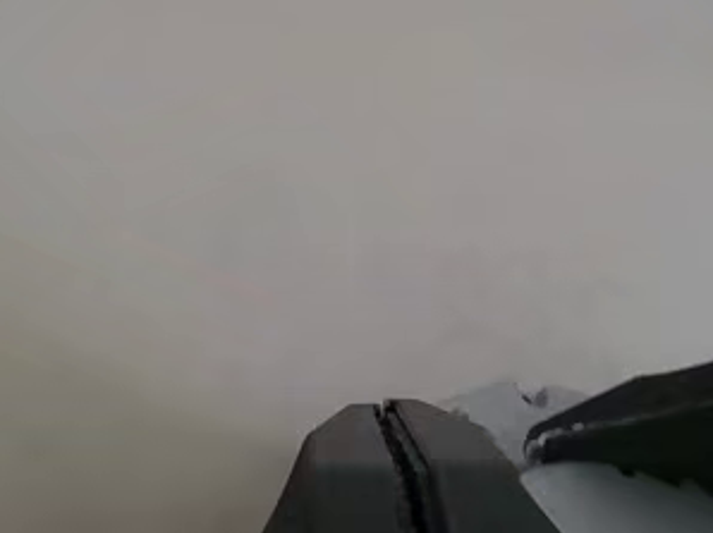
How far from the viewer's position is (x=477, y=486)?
7.4 centimetres

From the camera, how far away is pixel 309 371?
0.184 m

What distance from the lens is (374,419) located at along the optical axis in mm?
93

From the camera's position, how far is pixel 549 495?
4.90 inches

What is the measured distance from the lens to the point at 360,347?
0.195 m

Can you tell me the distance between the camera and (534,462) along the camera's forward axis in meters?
0.130

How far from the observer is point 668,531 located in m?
0.134

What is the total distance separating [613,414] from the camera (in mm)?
134

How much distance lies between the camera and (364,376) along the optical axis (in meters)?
0.190
